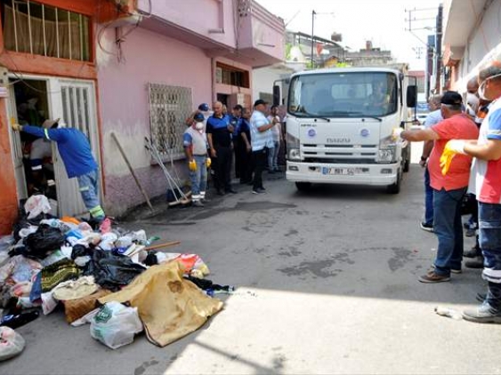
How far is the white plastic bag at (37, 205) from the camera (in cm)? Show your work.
Edges: (24, 209), (49, 201)
Physical size: about 30.5 cm
Size in pixels = sqrt((49 - 24)^2 + (209 - 201)^2) = 26 px
Focal length: about 460 px
Depth = focal length * physical size / size in pixels = 460 * 30.5 / 26 = 539.6 cm
